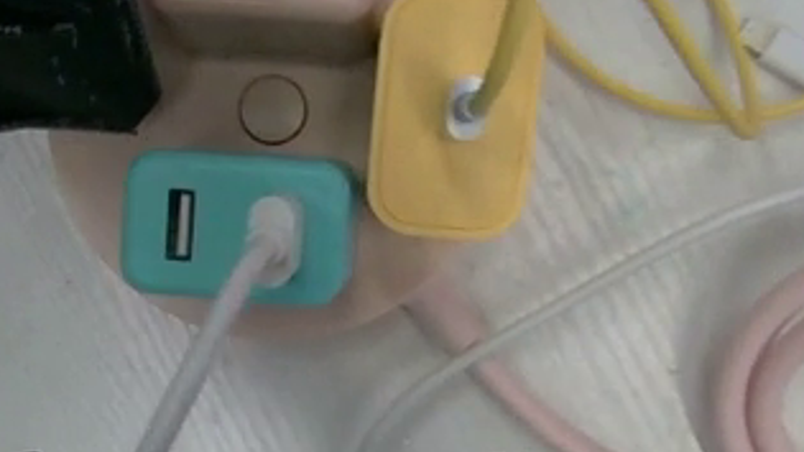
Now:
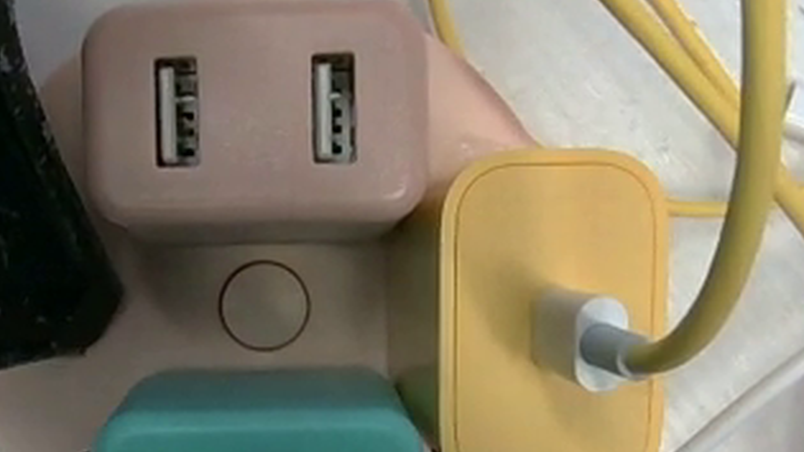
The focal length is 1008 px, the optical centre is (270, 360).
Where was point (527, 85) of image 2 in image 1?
out of view
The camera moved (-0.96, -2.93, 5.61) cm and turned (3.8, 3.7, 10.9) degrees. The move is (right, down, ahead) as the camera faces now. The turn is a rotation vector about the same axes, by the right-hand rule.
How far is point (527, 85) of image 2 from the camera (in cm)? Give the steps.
Same point in image 1: out of view, so can't triangulate
Estimated depth: about 18.5 cm
